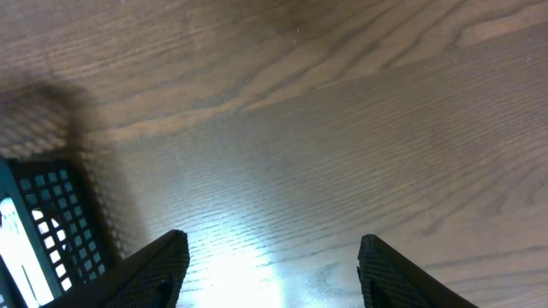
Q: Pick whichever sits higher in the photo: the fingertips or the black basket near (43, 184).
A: The black basket near (43, 184)
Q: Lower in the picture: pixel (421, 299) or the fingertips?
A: Pixel (421, 299)
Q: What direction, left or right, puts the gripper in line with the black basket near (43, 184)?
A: Left
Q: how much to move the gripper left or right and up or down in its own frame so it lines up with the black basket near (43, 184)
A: Left 18.9 centimeters, down 4.7 centimeters
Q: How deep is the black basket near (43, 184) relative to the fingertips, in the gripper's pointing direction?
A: ~12.2 centimeters
